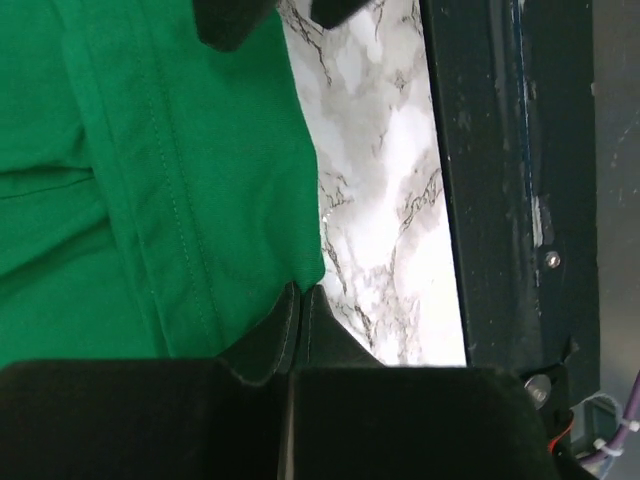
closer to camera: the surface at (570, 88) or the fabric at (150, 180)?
The fabric at (150, 180)

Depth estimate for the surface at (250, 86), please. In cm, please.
14.5 centimeters

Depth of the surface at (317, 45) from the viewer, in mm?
193 millimeters

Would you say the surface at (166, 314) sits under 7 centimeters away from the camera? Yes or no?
No

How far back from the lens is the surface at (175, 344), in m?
0.140 meters

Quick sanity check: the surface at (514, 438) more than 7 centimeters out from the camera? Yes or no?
No

